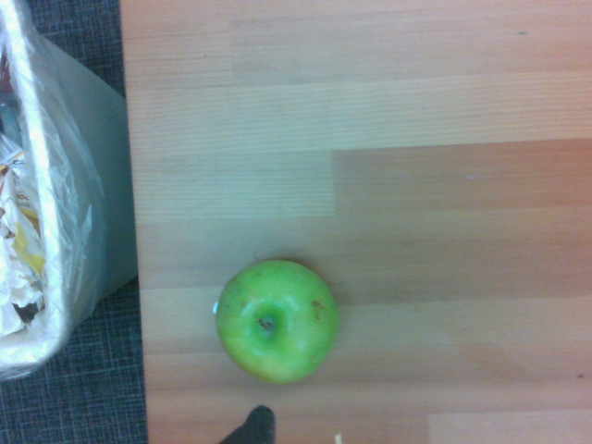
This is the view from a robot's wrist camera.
[request] Is point (231, 324) in excess of 27 inches from the lens?
[reply] Nope
[request] Locate the apple with one point. Not visible? Then just say 'n/a'.
[reply] (277, 319)
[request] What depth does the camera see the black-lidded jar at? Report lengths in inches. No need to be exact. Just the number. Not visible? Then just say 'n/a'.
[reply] n/a
[request] Not the pixel distance, the real one: how far is point (326, 339) from point (147, 155)? Report lengths in inches. No need to be exact. Just the number.
[reply] 7
